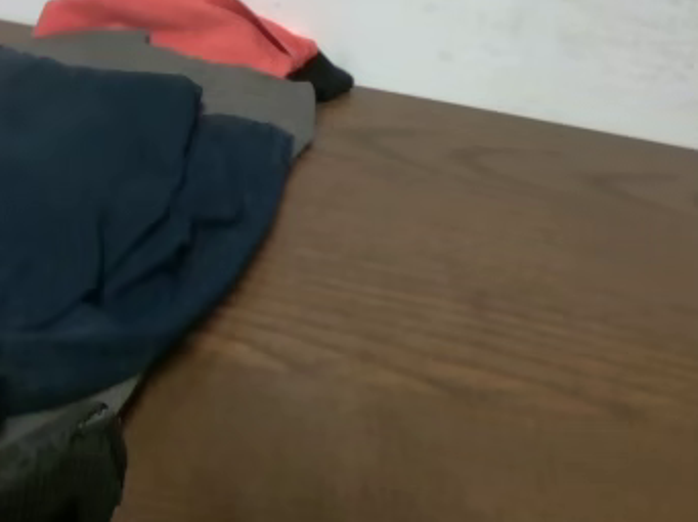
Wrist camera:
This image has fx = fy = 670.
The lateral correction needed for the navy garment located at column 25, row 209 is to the left.
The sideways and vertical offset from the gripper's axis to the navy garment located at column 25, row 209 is 0.193 meters left and 0.068 meters down.
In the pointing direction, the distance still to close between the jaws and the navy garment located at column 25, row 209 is 0.205 meters.
